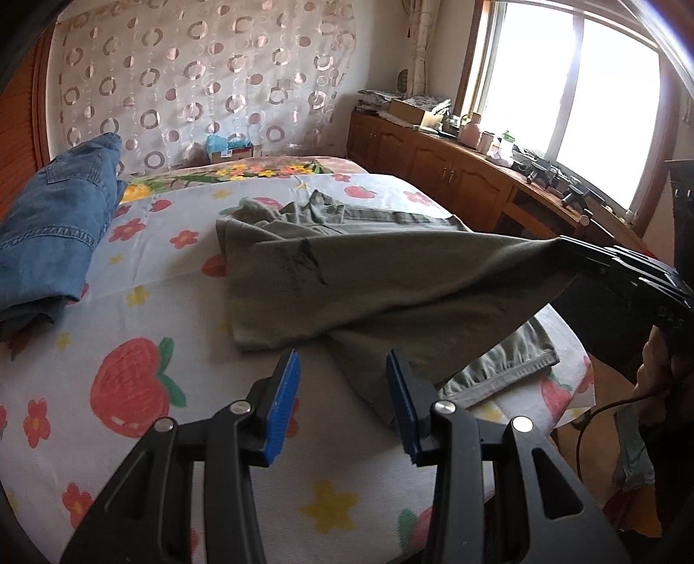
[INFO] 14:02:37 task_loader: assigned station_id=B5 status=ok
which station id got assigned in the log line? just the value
B5
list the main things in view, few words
bed, grayish-green garment, folded denim, grippers, wooden counter, window, curtain
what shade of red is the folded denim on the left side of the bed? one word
Blue
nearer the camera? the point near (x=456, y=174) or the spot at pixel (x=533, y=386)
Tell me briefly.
Looks like the spot at pixel (x=533, y=386).
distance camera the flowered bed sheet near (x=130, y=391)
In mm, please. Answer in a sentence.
The camera is 125 millimetres from the flowered bed sheet near (x=130, y=391).
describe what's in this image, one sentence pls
A black gripper is over a bed with a patterned sheet while another gripper at the right pulls up part of a grayish-green garment, with folded denim to the left and a wooden counter by a bright window.
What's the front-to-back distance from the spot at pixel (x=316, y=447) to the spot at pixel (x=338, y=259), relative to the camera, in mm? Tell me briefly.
Looks like 53 millimetres.
